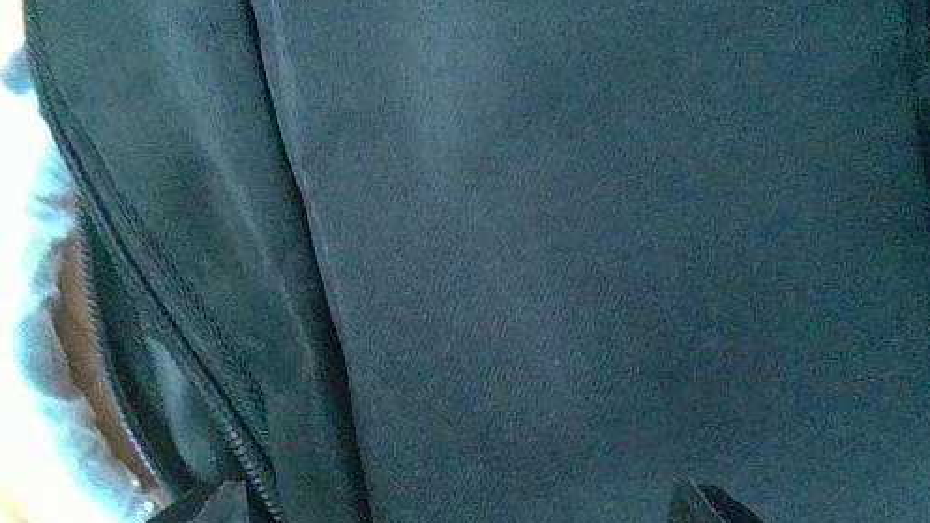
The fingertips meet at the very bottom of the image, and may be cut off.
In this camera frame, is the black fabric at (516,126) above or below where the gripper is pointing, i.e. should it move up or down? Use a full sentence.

Aiming the end effector at the black fabric at (516,126) requires, in the camera image, a move up.

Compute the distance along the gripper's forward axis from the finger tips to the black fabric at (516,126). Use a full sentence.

Along the tool axis, the black fabric at (516,126) sits beyond the tool tip by 0.05 metres.

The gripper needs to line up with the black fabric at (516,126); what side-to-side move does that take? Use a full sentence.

Measured sideways from the fingers, the position of the black fabric at (516,126) is 0.01 metres right.

